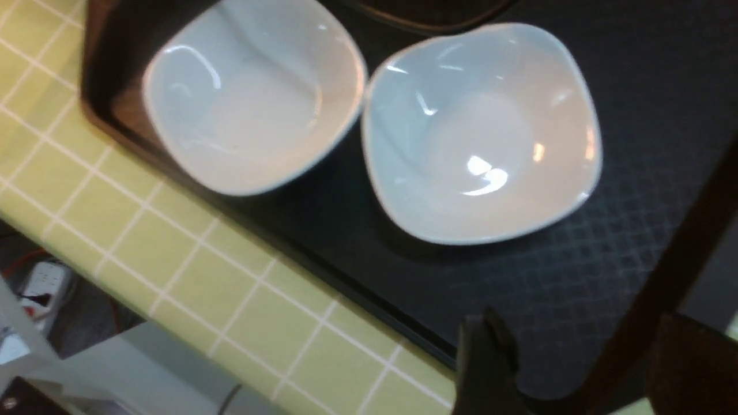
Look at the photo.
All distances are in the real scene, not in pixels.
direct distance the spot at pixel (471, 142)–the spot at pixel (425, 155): 2.9 centimeters
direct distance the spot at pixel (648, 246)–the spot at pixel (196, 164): 27.5 centimeters
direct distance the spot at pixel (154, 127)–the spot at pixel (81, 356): 38.6 centimeters
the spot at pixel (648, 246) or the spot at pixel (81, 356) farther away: the spot at pixel (81, 356)
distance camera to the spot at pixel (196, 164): 32.7 centimeters
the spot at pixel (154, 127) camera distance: 33.2 centimeters
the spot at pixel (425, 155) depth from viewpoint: 32.7 centimeters
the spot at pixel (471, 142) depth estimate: 32.2 centimeters
